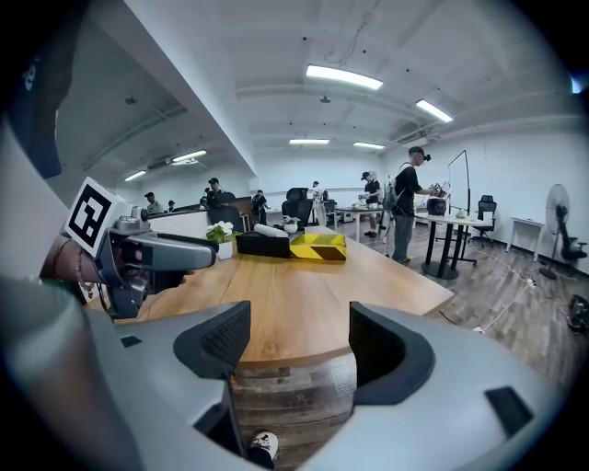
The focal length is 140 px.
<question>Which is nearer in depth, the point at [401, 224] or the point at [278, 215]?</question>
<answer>the point at [401, 224]</answer>
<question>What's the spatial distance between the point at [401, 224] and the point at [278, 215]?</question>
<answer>approximately 4.29 m</answer>
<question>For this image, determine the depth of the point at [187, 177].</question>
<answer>approximately 4.06 m</answer>
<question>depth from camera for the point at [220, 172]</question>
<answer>approximately 4.36 m</answer>
